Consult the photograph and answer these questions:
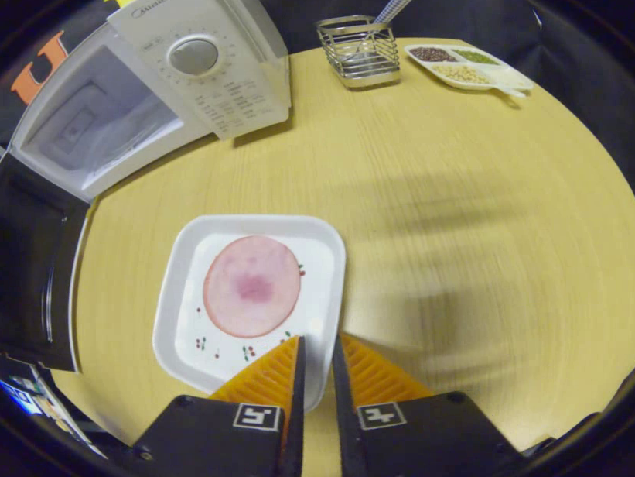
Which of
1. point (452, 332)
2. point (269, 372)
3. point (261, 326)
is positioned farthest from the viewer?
point (261, 326)

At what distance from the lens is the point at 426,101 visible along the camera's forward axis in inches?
8.17

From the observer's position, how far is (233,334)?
0.522 ft

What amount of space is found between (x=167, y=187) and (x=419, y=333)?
12.32 inches

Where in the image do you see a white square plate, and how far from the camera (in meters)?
(182, 329), 0.170 meters

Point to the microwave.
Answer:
[198, 58]

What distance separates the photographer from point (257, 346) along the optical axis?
0.15m

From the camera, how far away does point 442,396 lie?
0.212 ft

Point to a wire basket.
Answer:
(360, 50)

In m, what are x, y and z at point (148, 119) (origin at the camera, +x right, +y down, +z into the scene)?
(-0.216, -0.176, 0.226)

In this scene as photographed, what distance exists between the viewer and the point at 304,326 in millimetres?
153

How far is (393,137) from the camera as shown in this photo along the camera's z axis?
20.0cm

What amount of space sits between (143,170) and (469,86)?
462 mm

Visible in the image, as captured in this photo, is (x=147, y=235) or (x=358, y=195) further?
(x=147, y=235)

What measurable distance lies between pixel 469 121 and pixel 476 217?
125 mm

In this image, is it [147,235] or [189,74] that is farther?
[147,235]

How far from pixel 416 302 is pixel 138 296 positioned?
264mm

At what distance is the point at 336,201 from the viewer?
7.47 inches

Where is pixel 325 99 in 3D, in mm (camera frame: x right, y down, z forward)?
(11, -184, 246)

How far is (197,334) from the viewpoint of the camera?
0.544 feet
